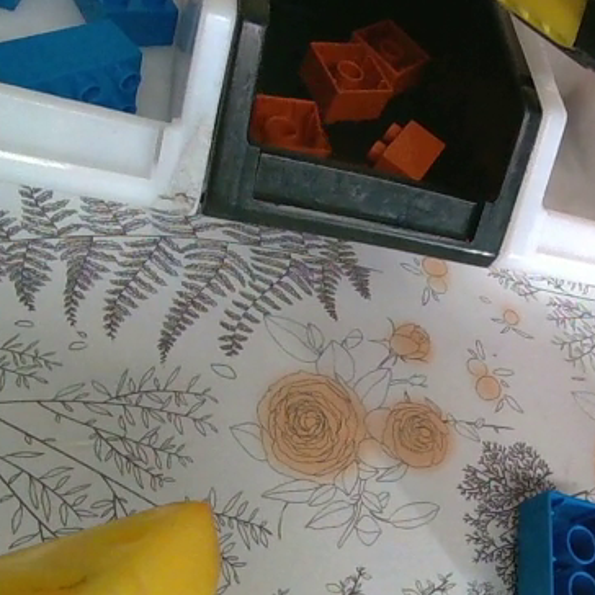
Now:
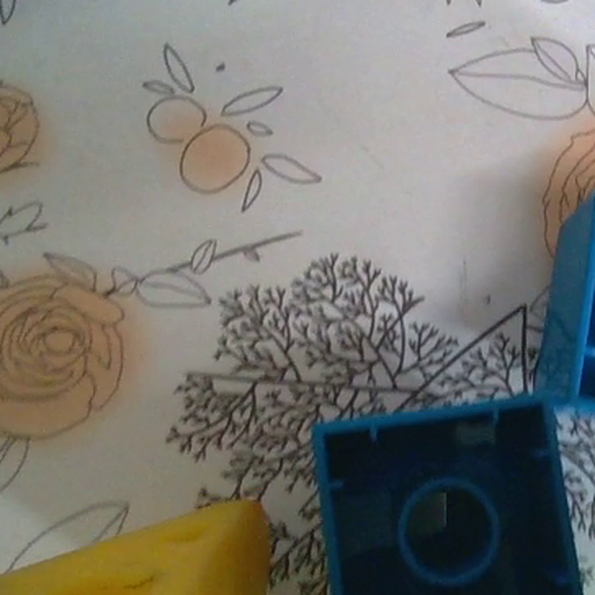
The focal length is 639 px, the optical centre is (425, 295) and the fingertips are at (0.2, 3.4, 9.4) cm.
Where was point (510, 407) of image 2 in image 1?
out of view
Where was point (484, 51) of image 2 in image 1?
[583, 389]
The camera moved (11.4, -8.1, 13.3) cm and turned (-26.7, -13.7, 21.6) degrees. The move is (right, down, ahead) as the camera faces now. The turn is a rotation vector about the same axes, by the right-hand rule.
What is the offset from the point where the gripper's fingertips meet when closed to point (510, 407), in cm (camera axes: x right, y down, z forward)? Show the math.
Match in image 1: out of view, so can't triangulate
Depth by eye ≈ 8.3 cm
Right of the camera = (x - centre x) · depth / focal length = (510 - 425) · 8.3 / 639 = 1.1 cm
Down from the camera = (y - centre y) · depth / focal length = (407 - 295) · 8.3 / 639 = 1.5 cm
Offset = (right, down, depth) - fingertips = (1.1, 1.5, 8.3) - (0.2, 3.4, 9.4) = (0.9, -1.9, -1.1) cm
Would closing now pinch that exact spot? no
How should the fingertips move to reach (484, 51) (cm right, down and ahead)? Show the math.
Match in image 1: (583, 389)
Lens distortion: small
Without the rotation = (583, 389) rotated by (26.7, 13.7, -21.6) degrees = (742, -29)
Disparity in x = 742 - 484 = 258 px
Pixels from centre = 742 - 425 = 317 px
Depth = (focal length · move right - pixels from centre · move ahead) / disparity = (639 · 11.4 - 317 · 13.3) / 258 = (7284.6 - 4216.1) / 258 = 3068.5 / 258 = 11.9 cm
Right of the camera = (x - centre x) · depth / focal length = (484 - 425) · 11.9 / 639 = 1.1 cm
Down from the camera = (y - centre y) · depth / focal length = (51 - 295) · 11.9 / 639 = -4.5 cm
Offset = (right, down, depth) - fingertips = (1.1, -4.5, 11.9) - (0.2, 3.4, 9.4) = (0.9, -7.9, 2.5) cm
Would closing now pinch that exact spot? no
